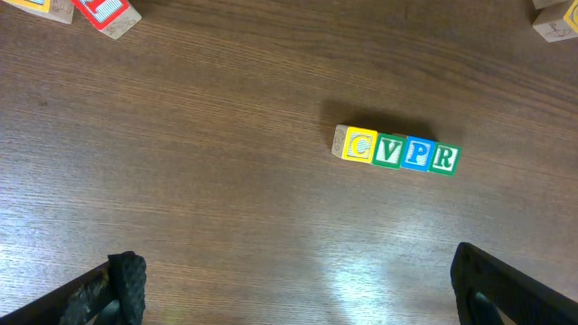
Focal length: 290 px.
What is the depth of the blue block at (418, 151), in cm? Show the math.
Actual span ≈ 3.0 cm
Endpoints: (414, 170), (421, 139)
Span in the image = √((421 - 414)² + (170 - 139)²) = 32 px
Depth = focal length × actual span / span in the image = 290 × 3.0 / 32 = 27.2 cm
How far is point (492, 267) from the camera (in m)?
0.076
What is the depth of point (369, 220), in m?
0.315
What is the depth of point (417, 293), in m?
0.345
